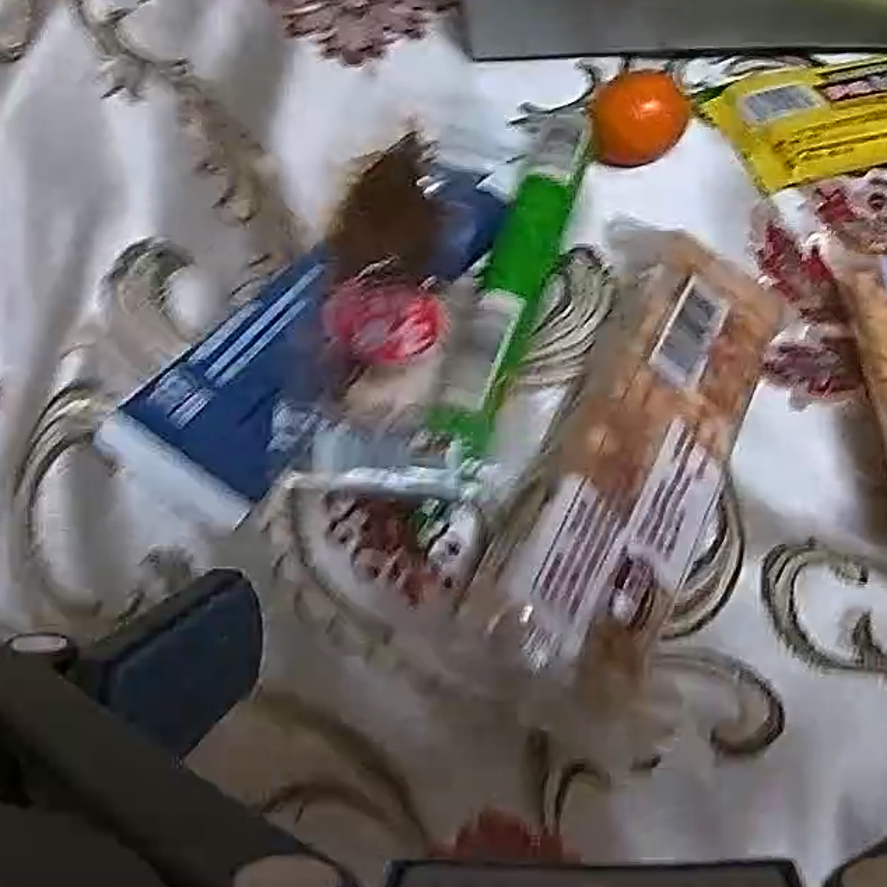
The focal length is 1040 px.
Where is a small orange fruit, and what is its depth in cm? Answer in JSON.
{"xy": [637, 118], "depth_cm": 32.5}
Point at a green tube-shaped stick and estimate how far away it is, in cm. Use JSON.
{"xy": [523, 269], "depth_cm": 28.9}
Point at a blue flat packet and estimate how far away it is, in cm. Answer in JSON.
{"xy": [255, 367], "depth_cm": 25.3}
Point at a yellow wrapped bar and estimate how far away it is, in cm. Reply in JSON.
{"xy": [865, 114], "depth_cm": 33.8}
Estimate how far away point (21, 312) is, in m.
0.248
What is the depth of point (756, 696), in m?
0.234
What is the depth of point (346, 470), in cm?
23.8
